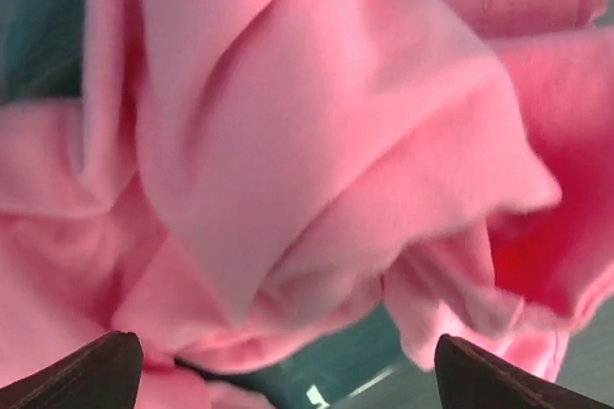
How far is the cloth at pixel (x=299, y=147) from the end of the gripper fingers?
roughly 2.9 in
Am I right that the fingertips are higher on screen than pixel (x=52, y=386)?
yes
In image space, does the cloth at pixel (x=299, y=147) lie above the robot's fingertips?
yes
